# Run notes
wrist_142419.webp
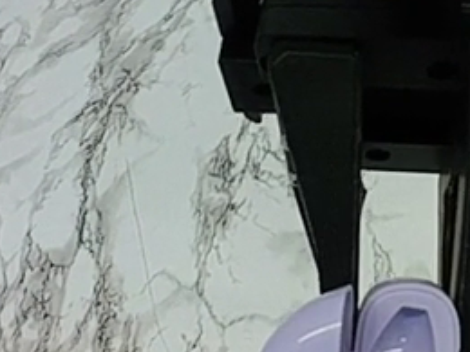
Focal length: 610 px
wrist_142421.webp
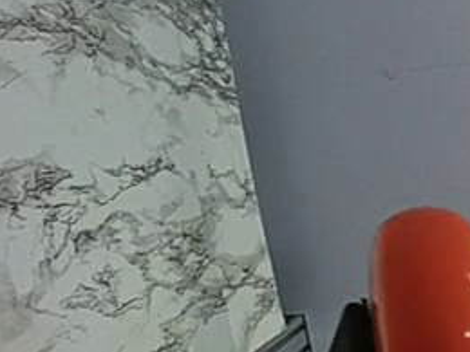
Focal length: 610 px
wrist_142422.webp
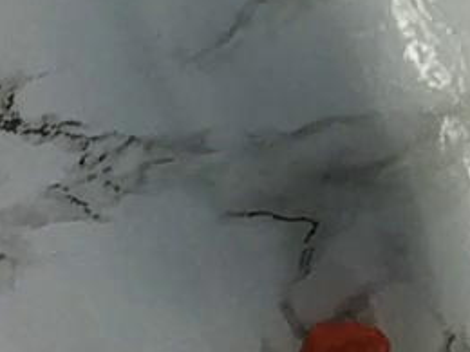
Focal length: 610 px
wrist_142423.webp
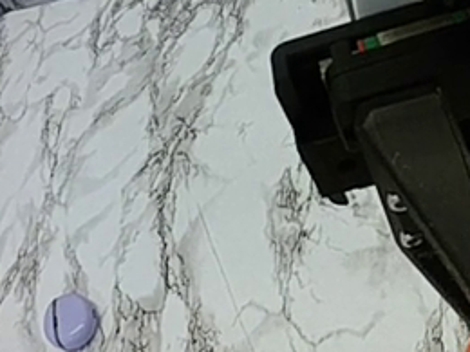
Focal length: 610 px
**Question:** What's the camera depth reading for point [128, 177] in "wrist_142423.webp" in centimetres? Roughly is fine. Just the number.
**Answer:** 59

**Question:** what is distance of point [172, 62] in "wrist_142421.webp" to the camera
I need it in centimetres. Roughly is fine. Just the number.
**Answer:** 62

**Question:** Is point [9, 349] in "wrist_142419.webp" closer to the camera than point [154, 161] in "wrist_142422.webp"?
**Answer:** No.

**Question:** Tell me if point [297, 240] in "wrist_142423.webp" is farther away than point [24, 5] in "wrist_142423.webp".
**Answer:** No.

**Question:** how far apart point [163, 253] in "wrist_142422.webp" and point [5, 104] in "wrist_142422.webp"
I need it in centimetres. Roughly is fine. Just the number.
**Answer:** 4

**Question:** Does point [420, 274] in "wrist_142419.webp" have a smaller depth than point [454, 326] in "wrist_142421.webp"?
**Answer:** No.

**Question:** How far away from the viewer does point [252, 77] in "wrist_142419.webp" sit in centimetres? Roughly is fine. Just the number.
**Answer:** 16

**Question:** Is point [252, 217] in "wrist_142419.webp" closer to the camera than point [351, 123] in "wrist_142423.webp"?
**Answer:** No.

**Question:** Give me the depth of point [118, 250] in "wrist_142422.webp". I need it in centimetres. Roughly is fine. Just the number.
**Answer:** 12

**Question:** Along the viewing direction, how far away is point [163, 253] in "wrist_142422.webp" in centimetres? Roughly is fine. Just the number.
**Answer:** 12

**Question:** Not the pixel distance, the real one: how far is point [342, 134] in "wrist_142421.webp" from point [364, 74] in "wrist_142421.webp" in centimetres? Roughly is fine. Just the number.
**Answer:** 8

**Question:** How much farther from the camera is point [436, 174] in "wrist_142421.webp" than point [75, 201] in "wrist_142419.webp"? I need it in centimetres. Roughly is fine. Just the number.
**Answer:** 19

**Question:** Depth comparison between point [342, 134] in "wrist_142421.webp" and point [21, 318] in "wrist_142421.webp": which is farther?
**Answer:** point [342, 134] in "wrist_142421.webp"

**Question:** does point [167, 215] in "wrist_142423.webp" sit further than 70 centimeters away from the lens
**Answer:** No.

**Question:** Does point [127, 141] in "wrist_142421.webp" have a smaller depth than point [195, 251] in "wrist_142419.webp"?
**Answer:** No.

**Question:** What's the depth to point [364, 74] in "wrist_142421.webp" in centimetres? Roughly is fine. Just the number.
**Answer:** 71

